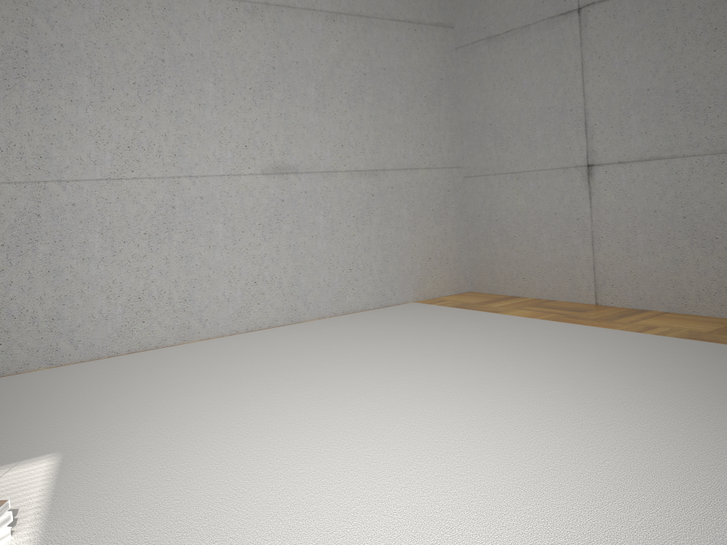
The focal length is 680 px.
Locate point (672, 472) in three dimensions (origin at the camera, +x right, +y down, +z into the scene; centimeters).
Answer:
(99, 64, 223)

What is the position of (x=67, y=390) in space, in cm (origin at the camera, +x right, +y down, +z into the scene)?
(-162, 64, 378)

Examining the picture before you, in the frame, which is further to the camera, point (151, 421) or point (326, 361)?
point (326, 361)

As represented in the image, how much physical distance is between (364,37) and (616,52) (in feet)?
6.72

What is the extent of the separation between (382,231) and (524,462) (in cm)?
362

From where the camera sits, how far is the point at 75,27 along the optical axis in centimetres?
432

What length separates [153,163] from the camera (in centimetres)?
467

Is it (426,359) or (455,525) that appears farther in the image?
(426,359)

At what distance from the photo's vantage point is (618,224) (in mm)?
5072

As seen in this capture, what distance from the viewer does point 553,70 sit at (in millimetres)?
5353

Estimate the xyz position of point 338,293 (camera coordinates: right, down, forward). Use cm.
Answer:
(-21, 17, 561)

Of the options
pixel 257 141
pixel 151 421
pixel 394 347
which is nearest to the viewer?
pixel 151 421

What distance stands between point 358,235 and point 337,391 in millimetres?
2464

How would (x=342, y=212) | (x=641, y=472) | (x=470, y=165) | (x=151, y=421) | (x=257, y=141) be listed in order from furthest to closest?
(x=470, y=165) → (x=342, y=212) → (x=257, y=141) → (x=151, y=421) → (x=641, y=472)

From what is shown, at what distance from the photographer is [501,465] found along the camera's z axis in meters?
2.38

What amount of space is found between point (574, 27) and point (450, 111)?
1.43 metres

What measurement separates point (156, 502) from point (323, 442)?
26.9 inches

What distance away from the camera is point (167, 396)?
11.6 feet

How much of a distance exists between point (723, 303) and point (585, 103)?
177 centimetres

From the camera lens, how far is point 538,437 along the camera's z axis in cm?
261

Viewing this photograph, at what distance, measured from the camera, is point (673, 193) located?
468cm

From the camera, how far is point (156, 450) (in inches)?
108
